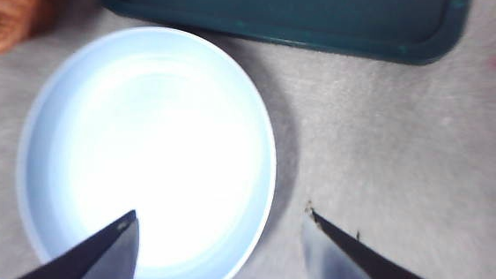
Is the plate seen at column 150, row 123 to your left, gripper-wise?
yep
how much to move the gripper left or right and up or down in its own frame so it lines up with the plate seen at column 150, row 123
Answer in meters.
0.054 meters left; 0.024 meters down.
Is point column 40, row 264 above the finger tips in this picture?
Nope.
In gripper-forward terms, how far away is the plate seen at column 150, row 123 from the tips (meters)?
Roughly 0.177 meters.
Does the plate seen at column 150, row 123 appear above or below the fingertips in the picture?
Above.
